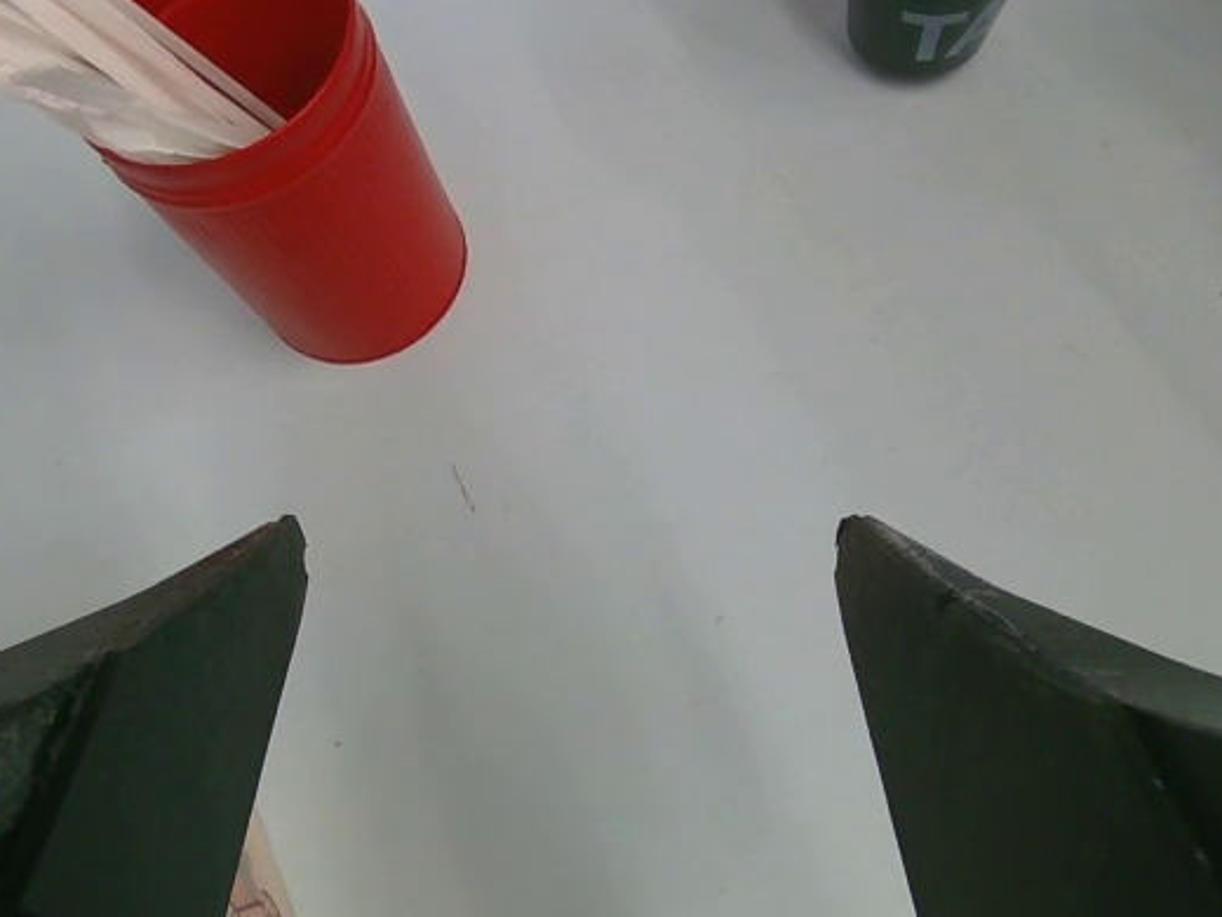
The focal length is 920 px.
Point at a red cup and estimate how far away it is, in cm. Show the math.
Location: (325, 222)
Opposite edges: (154, 207), (398, 96)
Apparent size = sqrt((398 - 154)**2 + (207 - 96)**2) = 268 px
Physical size ~ 9.6 cm
Distance from the camera = focal length * physical size / apparent size = 920 * 9.6 / 268 = 33.0 cm
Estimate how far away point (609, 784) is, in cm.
35.6
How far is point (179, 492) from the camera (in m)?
0.426
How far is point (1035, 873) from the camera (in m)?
0.086
